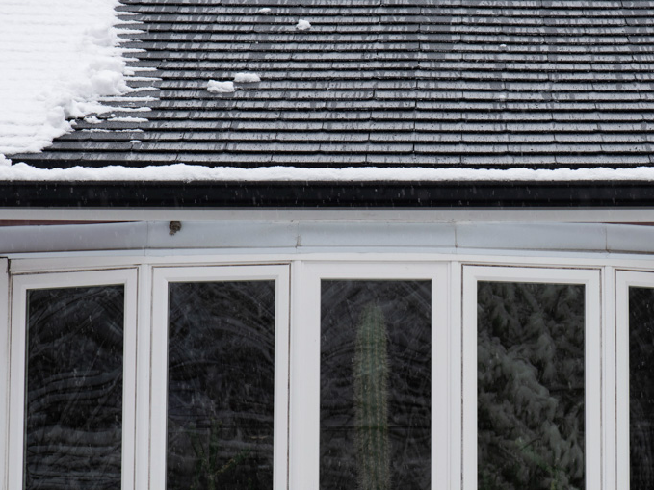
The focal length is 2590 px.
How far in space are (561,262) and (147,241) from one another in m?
1.70

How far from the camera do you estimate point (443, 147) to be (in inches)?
422

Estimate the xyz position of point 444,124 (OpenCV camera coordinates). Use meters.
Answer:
(0.51, -0.52, 11.16)

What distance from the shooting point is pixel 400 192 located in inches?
400

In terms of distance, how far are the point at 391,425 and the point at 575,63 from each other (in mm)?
2735

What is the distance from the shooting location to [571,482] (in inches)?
415

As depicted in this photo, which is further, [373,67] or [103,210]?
[373,67]

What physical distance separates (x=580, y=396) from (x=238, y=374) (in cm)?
140

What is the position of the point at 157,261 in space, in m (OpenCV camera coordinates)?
(-0.69, 0.07, 10.67)

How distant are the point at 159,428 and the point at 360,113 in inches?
70.5

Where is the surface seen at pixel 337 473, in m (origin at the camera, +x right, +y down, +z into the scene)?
(0.04, 0.92, 10.47)

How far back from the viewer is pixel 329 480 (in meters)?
10.5

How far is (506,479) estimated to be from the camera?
1051 cm

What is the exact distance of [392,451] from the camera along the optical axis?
34.4 feet

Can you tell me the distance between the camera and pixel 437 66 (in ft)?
40.6

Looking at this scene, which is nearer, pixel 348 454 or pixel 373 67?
pixel 348 454

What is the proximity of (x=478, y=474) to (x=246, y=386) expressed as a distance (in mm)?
1015

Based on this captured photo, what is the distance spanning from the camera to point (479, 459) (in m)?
10.5

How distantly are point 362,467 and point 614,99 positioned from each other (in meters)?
2.28

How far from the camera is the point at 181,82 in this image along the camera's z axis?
39.5 feet
